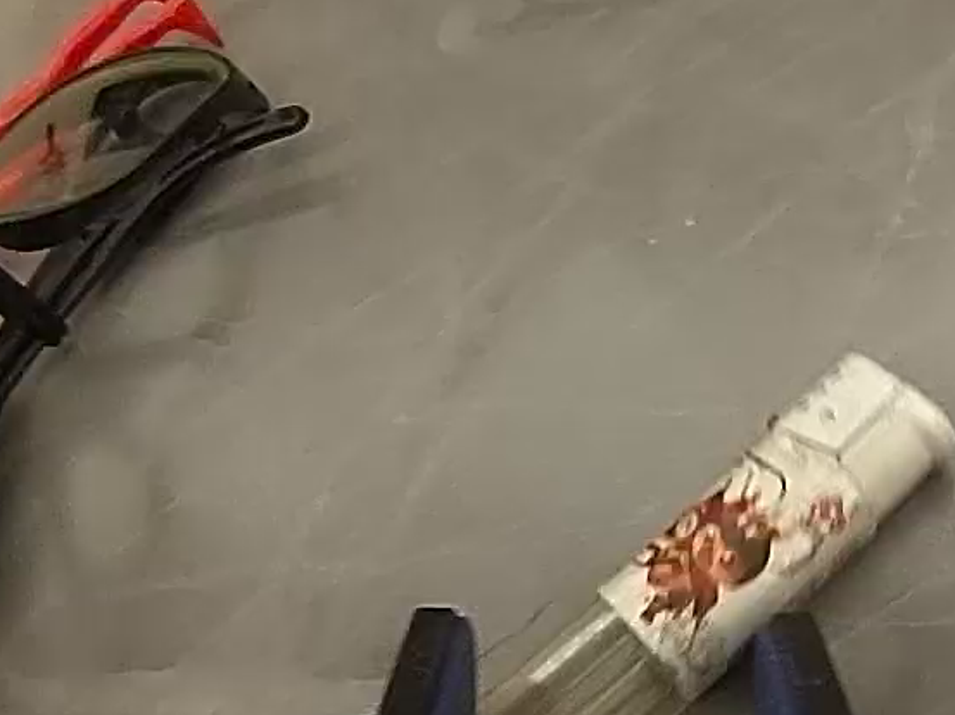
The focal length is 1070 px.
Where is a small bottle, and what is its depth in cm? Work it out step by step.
Location: (601, 670)
Edge pixels: (636, 552), (730, 663)
Size in the image = sqrt((730 - 636)^2 + (663 - 552)^2) = 145 px
Real size: about 1.8 cm
Depth = focal length * real size / size in the image = 1070 * 1.8 / 145 = 13.3 cm
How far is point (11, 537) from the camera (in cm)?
17.4
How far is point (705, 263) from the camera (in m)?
0.164
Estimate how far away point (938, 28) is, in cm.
17.8
